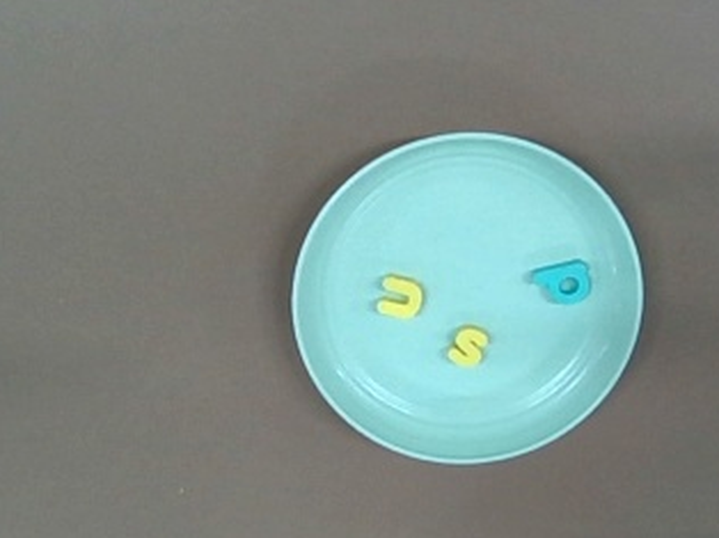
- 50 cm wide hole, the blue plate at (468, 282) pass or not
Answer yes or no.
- yes
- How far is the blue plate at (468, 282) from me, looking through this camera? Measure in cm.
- From the lens, the blue plate at (468, 282) is about 51.2 cm away.
